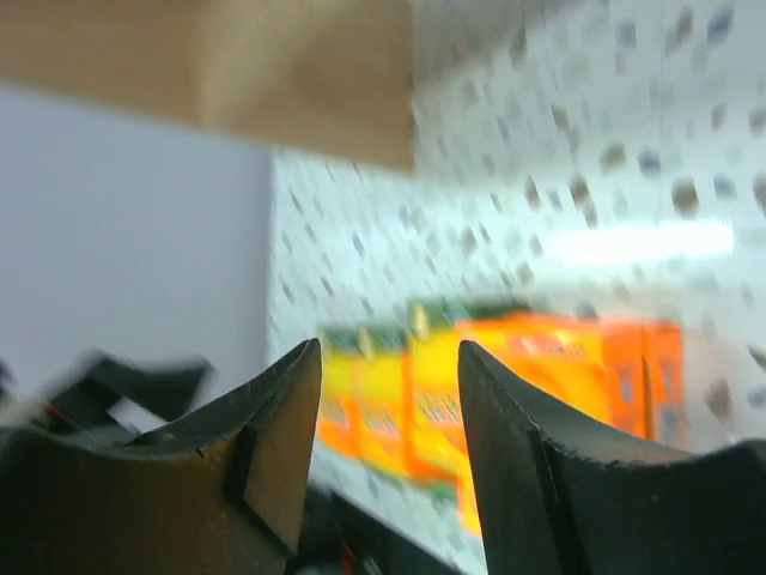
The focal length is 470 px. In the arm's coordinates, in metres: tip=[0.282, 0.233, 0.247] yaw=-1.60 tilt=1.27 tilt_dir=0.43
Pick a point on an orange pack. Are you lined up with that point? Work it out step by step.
Orange pack: at (339, 413)
Going straight down, the gripper lands at: (697, 358)
Error right in the image ≈ -0.297 m
Error up in the image ≈ -0.051 m
Image right, in the arm's axes = (cos(yaw), sin(yaw)) = (cos(-1.60), sin(-1.60)) = (-0.029, -1.000)
Image up, in the arm's axes = (-sin(yaw), cos(yaw)) = (1.000, -0.029)
Move = error right × image right + error up × image up = -0.297 × (-0.029, -1.000) + (-0.051) × (1.000, -0.029) = (-0.042, 0.298) m
Goal = tip + move = (0.282, 0.233) + (-0.042, 0.298) = (0.240, 0.531) m
Distance to move = √((-0.042)² + 0.298²) = 0.301 m
Lined up (within 0.02 m)? 0.301 ≥ 0.02, so no
